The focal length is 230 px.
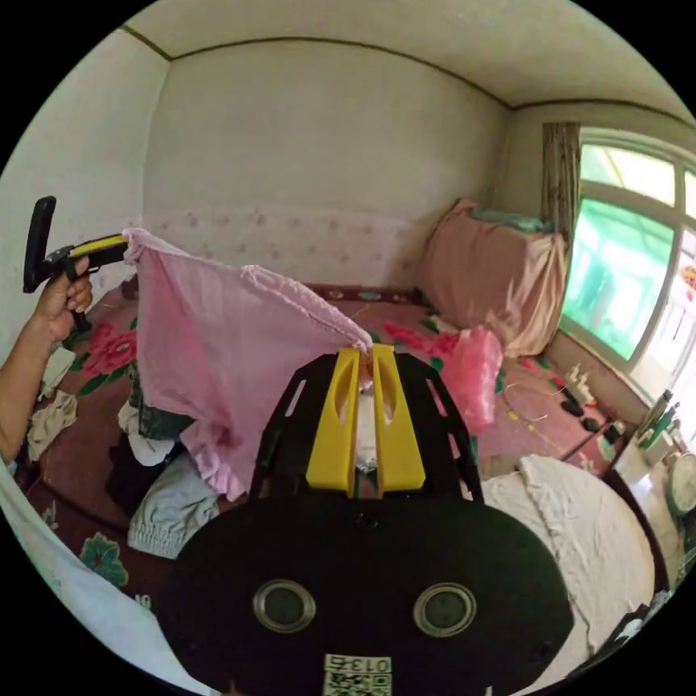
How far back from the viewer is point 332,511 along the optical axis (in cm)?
4.7

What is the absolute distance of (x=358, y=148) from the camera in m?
0.98

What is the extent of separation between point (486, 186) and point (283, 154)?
1.40m

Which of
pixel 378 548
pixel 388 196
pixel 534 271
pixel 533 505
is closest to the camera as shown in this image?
pixel 378 548

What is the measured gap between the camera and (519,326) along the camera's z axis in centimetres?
98.3

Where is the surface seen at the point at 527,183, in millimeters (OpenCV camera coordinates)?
(1154, -1095, 949)

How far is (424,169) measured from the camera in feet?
3.64

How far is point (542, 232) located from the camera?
90.8 centimetres

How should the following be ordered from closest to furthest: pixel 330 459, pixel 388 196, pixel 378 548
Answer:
pixel 378 548, pixel 330 459, pixel 388 196

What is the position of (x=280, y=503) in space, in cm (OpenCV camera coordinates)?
(-1.8, 3.9, 4.9)

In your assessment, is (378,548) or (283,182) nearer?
(378,548)

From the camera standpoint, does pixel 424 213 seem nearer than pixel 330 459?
No

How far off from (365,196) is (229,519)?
4.762 feet

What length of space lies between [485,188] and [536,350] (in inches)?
47.78

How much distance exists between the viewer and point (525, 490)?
0.31 meters

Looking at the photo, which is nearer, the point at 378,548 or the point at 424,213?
the point at 378,548

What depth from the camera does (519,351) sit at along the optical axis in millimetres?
1008

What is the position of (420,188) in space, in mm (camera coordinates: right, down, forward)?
(443, -1006, 1177)

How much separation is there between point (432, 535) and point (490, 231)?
1.49 meters

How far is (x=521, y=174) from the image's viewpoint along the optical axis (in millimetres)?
965

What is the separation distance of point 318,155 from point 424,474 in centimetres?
142.1

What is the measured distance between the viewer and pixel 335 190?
1.10 metres

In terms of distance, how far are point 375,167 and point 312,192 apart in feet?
1.31
